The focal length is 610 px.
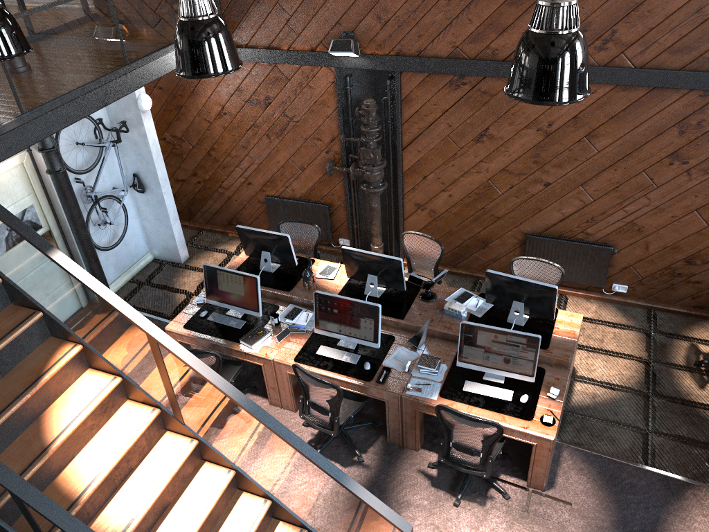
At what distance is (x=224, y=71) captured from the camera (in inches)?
154

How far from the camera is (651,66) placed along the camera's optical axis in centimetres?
608

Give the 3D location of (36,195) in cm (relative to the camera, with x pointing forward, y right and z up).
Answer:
(731, -379, 84)

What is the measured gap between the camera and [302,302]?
6796 millimetres

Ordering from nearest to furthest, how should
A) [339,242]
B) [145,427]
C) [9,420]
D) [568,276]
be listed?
1. [9,420]
2. [145,427]
3. [568,276]
4. [339,242]

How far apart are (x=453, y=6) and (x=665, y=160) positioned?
278 cm

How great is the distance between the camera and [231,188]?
910cm

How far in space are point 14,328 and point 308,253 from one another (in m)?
4.27

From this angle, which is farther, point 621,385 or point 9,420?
point 621,385

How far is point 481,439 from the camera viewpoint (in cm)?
513

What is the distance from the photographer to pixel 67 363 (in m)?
4.13

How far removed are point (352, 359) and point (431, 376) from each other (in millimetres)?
795

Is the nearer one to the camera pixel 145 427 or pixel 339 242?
pixel 145 427

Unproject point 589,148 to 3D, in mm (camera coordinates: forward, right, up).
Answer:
(6762, 2589, 1292)

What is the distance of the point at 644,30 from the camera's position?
593cm

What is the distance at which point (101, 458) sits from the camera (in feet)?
13.0

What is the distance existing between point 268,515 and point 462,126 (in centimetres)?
478

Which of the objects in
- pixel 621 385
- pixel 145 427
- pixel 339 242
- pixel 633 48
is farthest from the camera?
pixel 339 242

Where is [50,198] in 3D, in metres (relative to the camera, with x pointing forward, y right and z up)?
(7.46, -3.69, 0.82)

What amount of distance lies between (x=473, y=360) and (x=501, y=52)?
10.8ft

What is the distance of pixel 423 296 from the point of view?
22.2 ft

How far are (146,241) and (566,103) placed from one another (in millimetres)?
7206
